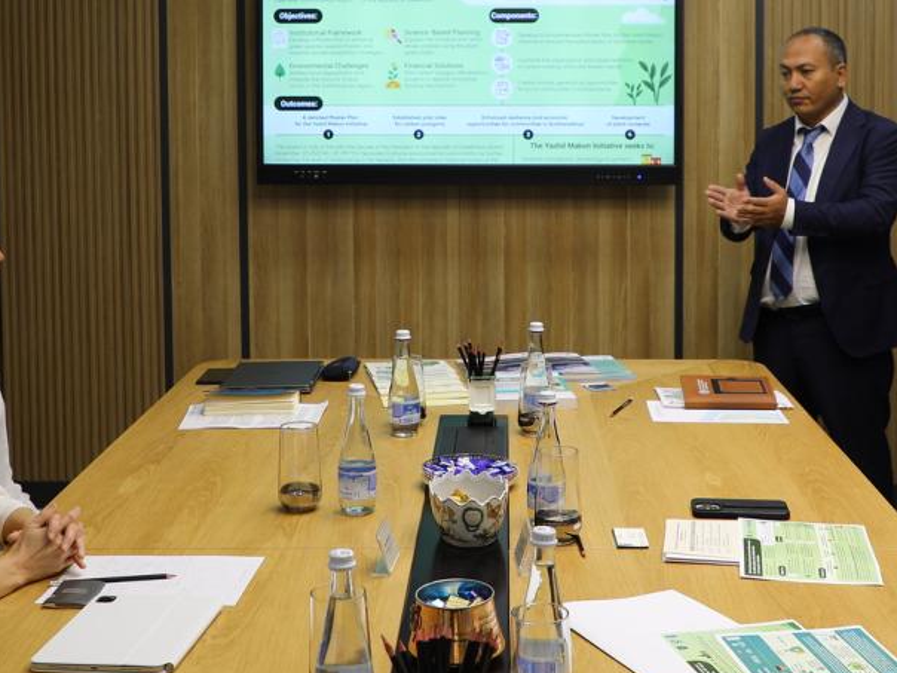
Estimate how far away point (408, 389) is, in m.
3.020
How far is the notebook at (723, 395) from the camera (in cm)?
327.0
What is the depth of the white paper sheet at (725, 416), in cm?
314.3
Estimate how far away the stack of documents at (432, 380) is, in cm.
344.5
